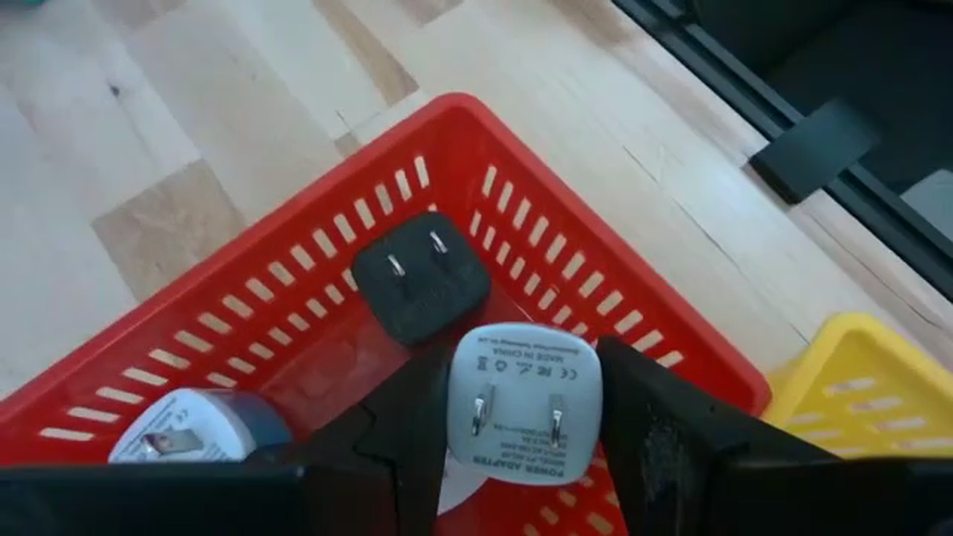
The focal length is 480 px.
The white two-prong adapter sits 0.092m from the camera.
